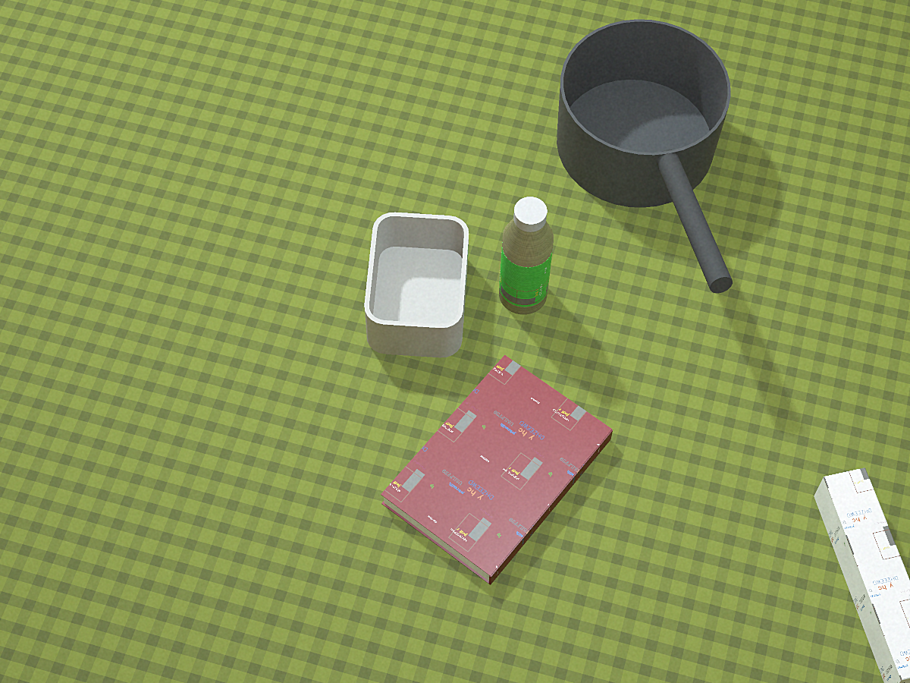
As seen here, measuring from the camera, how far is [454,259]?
163.2cm

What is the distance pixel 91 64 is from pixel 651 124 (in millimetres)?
602

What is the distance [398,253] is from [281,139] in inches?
7.45

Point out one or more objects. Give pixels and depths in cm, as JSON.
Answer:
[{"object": "bottle", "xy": [526, 258], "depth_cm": 151.6}, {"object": "book", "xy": [497, 468], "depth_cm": 150.0}]

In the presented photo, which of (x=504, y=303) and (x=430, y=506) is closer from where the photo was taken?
(x=430, y=506)

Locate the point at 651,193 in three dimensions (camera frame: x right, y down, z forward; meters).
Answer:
(0.198, -0.150, 1.646)

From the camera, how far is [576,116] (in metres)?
1.720

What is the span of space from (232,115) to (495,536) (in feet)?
1.822

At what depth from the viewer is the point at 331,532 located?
1491mm

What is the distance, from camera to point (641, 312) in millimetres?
1609

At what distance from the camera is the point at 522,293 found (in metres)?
1.571

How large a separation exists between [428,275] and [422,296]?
0.082 ft

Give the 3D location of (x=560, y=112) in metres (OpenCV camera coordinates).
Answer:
(0.106, -0.231, 1.650)

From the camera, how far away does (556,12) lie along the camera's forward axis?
1794 millimetres

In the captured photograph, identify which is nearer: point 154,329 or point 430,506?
point 430,506

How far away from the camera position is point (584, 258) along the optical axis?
1639 millimetres

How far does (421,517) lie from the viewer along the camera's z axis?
1.476 meters

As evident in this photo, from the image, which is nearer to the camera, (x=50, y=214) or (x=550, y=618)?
(x=550, y=618)
